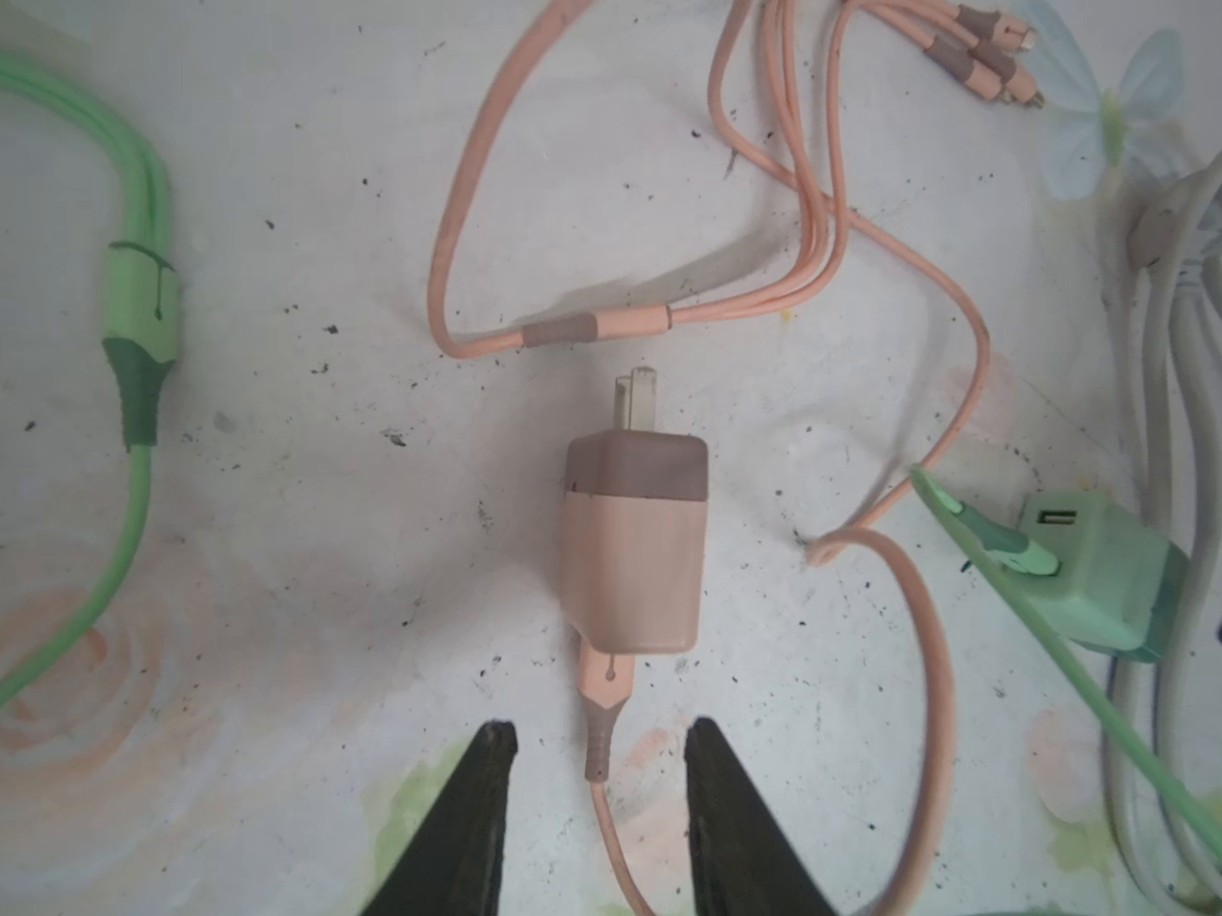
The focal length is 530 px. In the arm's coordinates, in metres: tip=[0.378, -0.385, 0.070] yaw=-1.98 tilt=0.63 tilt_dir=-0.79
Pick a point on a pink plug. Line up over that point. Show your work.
Pink plug: pixel (632, 554)
Where the gripper would land: (544, 673)
Gap right in the image ≈ 0.012 m
Gap up in the image ≈ 0.032 m
Image right, in the arm's axes = (cos(yaw), sin(yaw)) = (cos(-1.98), sin(-1.98)) = (-0.398, -0.917)
Image up, in the arm's axes = (-sin(yaw), cos(yaw)) = (0.917, -0.398)
Move = gap right × image right + gap up × image up = 0.012 × (-0.398, -0.917) + 0.032 × (0.917, -0.398) = (0.025, -0.024) m
New position = tip + move = (0.378, -0.385) + (0.025, -0.024) = (0.403, -0.409) m
Length of the move = √(0.025² + (-0.024)²) = 0.035 m
Lined up already (within 0.02 m)? 0.035 ≥ 0.02, so no
